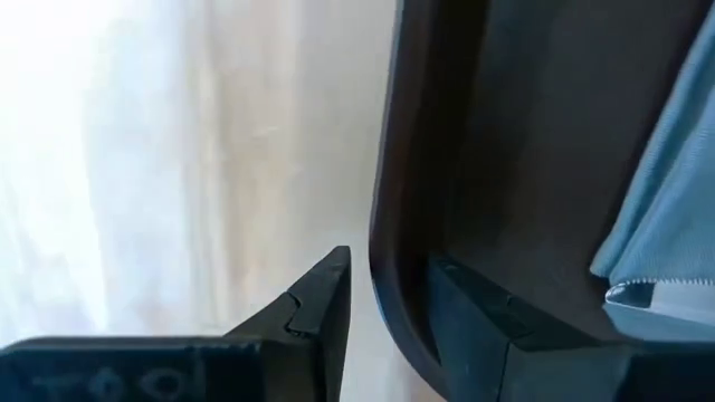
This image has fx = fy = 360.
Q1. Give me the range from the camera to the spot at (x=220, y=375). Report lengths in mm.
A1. 36 millimetres, roughly.

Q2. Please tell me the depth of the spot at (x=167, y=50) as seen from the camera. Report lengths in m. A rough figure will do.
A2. The spot at (x=167, y=50) sits about 0.12 metres away.

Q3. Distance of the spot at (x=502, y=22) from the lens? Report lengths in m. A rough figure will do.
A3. 0.10 metres.

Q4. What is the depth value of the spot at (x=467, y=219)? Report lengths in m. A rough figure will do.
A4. 0.12 metres, roughly.

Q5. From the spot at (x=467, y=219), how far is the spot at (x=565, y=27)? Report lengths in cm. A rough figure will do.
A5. I'd say 6 centimetres.

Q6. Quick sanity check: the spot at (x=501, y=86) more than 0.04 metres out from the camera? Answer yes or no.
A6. Yes

